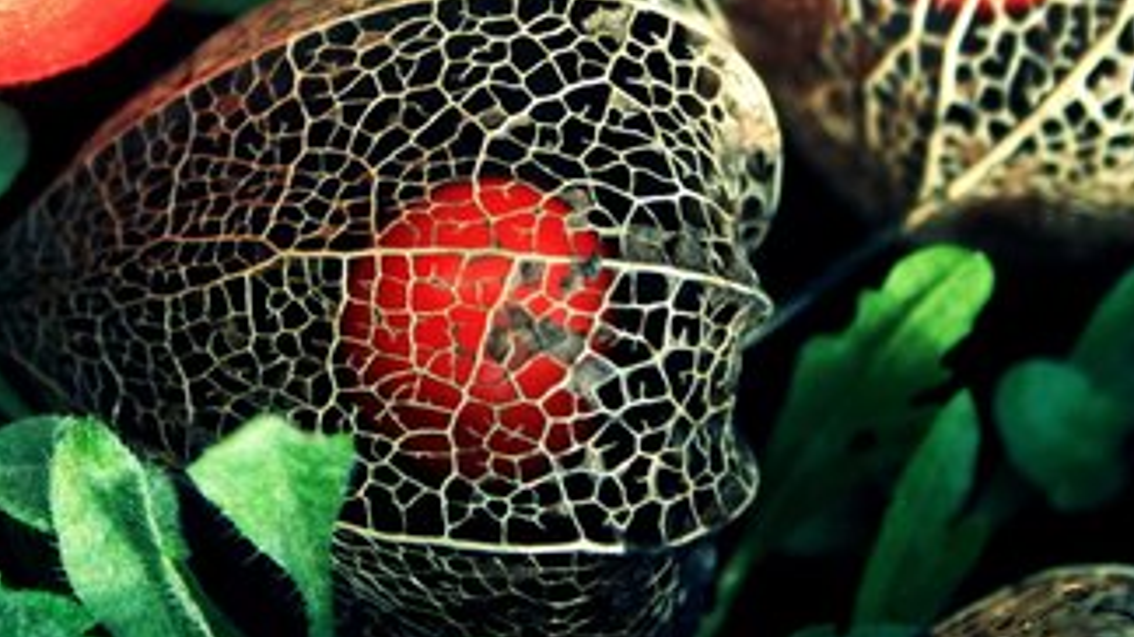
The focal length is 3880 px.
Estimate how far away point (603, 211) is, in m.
0.22
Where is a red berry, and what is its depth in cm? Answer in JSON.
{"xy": [477, 327], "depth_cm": 22.1}
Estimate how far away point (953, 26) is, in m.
0.24
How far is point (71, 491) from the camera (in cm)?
21.4
